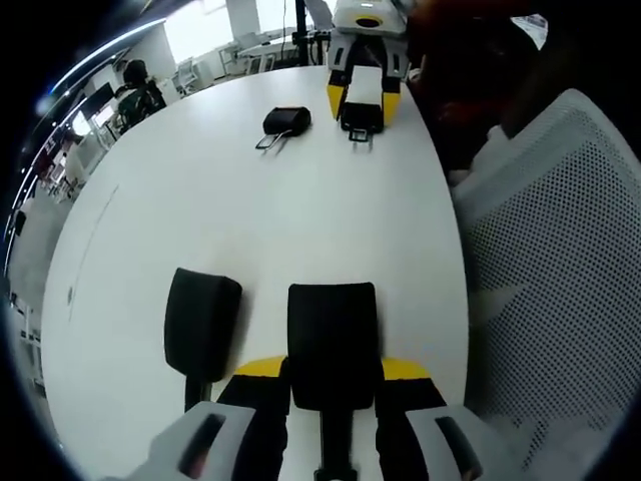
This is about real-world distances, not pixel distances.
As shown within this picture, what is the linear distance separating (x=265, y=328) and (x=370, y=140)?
8.54 inches

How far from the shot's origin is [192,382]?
0.358 feet

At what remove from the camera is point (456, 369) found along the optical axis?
0.117 m

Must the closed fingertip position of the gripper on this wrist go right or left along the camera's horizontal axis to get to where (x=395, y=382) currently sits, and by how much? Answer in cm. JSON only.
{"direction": "right", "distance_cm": 2.4}

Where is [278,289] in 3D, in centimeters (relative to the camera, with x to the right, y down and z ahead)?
(-3.7, 2.5, 15.0)

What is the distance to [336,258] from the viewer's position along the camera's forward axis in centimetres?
15.8

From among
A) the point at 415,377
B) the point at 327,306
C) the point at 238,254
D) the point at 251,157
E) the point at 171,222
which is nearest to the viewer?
the point at 415,377

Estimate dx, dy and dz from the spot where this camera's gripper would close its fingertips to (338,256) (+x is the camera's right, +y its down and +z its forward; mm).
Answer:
(3, -57, 43)

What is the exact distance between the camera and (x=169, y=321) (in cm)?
11.2

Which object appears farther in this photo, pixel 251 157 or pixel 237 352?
pixel 251 157

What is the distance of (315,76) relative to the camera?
1.095ft

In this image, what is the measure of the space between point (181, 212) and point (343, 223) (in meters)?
0.175

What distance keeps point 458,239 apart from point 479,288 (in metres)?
0.046

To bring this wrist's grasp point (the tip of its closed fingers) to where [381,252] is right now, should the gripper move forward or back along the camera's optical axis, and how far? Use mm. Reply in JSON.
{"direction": "forward", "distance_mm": 43}

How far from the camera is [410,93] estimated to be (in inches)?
11.35

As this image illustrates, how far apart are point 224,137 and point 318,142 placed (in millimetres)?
145

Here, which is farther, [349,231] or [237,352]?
[349,231]

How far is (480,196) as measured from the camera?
156 mm

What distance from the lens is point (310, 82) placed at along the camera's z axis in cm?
31.7

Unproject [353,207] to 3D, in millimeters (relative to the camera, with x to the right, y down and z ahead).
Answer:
(20, -39, 177)

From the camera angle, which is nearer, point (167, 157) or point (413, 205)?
point (413, 205)

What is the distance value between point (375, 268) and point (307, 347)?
78 mm

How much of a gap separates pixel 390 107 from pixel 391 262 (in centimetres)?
19.1

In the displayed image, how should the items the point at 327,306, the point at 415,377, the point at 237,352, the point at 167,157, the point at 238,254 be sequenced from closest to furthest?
the point at 415,377 < the point at 327,306 < the point at 237,352 < the point at 238,254 < the point at 167,157

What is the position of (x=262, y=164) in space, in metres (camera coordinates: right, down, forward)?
(-0.073, -0.097, 0.208)

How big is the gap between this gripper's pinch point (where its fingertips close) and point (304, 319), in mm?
31

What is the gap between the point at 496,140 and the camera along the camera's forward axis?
136mm
